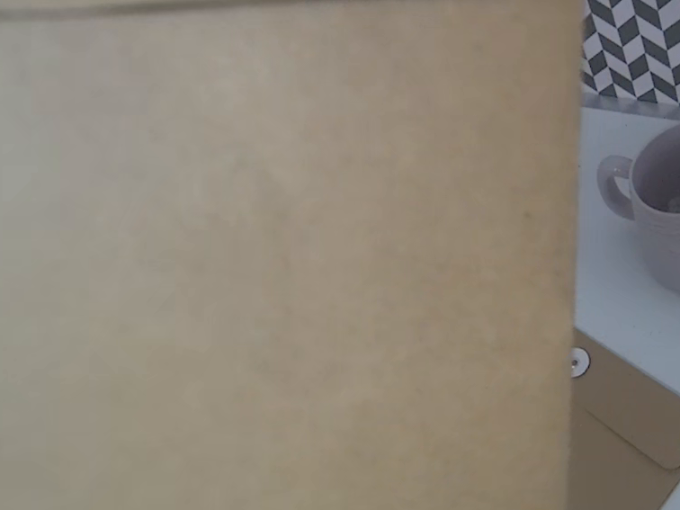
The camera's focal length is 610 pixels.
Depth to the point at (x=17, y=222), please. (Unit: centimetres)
9.2 cm.
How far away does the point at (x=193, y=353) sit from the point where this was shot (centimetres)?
8.9 cm.
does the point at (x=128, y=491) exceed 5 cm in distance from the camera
Yes.
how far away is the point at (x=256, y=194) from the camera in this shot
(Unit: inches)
3.1 in.
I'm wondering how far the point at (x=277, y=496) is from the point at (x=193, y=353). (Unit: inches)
0.9 in.
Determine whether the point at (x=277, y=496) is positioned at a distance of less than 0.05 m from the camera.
No.
